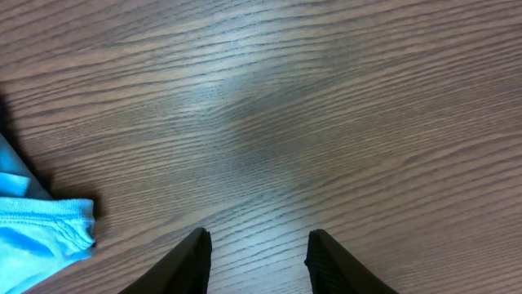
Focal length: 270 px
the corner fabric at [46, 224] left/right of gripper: Left.
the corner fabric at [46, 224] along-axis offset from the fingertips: 110 mm.
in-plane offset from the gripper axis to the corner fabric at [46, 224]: 190 mm to the left, 90 mm down.
